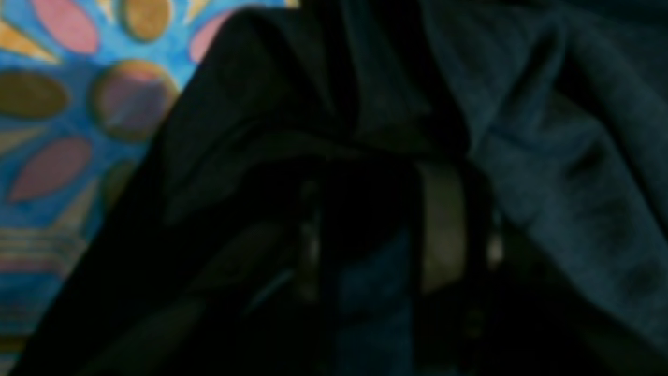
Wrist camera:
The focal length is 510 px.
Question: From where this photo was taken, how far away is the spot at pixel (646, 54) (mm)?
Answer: 132

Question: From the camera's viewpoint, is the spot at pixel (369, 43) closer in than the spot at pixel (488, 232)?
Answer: no

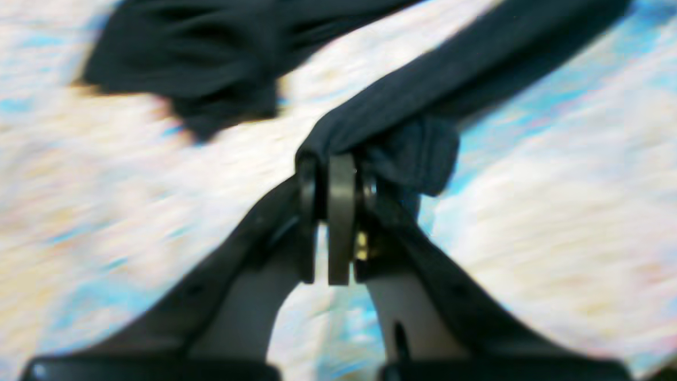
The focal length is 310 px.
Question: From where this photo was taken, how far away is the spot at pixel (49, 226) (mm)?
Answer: 242

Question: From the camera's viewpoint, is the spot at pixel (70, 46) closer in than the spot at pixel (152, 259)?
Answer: no

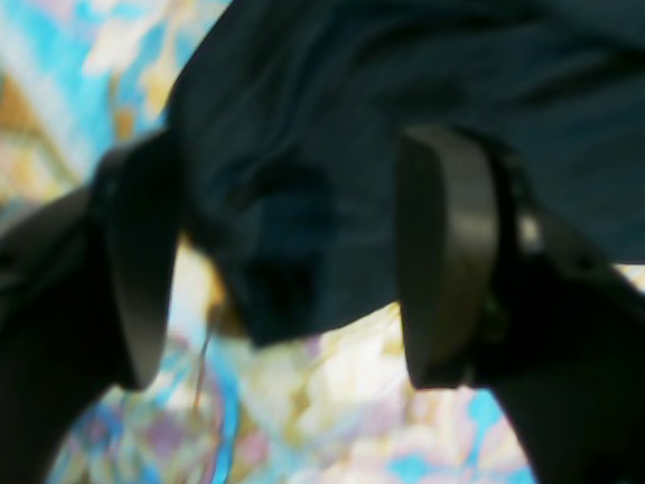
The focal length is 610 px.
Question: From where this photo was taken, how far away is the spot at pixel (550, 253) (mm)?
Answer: 82

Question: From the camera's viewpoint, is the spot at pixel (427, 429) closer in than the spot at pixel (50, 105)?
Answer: no

